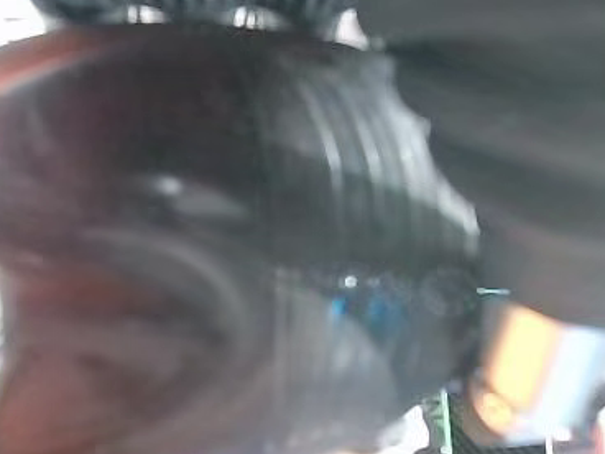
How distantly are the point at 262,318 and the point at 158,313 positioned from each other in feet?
0.049

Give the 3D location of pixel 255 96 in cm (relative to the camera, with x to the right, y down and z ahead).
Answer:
(-0.7, -1.8, 7.5)

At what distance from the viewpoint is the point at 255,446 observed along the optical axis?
7.5cm

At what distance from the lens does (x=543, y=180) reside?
6.2cm

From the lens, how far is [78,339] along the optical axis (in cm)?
7.1

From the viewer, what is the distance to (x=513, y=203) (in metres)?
0.065

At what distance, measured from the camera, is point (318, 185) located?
0.075 meters

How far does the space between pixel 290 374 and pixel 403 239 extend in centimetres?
2.7

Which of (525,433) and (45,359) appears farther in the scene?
(525,433)

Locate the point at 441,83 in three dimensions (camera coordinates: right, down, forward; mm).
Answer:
(16, -16, 65)

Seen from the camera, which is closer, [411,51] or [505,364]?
[411,51]

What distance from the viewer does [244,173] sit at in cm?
7.2

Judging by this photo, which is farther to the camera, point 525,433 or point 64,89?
point 525,433

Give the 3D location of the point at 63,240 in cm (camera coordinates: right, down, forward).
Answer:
(-3.4, 0.2, 7.1)

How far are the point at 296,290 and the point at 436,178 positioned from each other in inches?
1.04

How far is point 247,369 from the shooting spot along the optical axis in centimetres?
7.4

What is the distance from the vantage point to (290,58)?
7.9cm

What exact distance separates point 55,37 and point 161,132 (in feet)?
0.068

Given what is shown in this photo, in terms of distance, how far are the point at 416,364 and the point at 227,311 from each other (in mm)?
36

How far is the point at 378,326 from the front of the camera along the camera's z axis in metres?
0.082
